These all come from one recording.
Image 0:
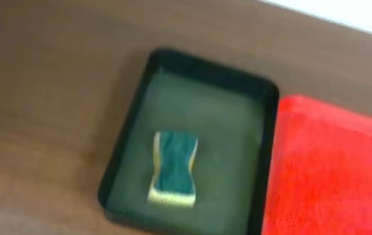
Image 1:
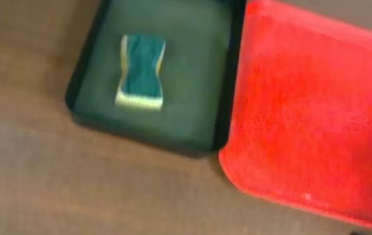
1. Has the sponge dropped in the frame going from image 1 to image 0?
yes
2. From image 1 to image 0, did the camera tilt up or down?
up
